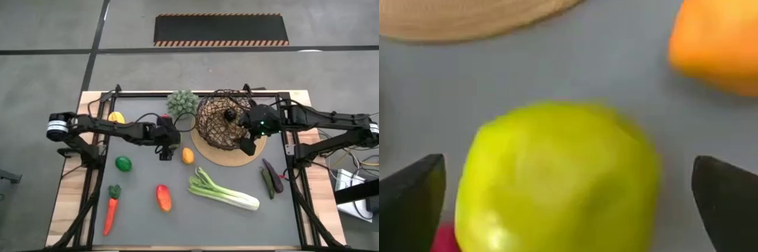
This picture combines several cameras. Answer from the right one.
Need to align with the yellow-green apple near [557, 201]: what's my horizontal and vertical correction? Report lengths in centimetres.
left: 0.4 cm, down: 1.0 cm

